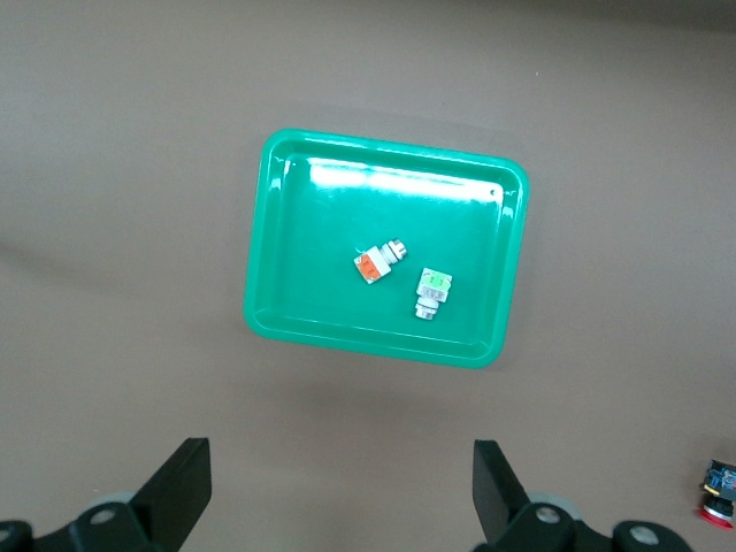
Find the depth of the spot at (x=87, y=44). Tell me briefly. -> 56.9 cm or so.
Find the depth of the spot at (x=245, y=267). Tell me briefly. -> 59.0 cm or so.
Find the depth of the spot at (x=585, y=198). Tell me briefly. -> 56.8 cm or so.
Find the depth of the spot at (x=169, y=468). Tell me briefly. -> 12.7 cm or so.
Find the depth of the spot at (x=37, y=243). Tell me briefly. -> 59.5 cm or so.
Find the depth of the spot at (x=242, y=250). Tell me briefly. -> 58.8 cm or so.
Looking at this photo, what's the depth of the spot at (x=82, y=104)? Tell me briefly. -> Maybe 57.7 cm.
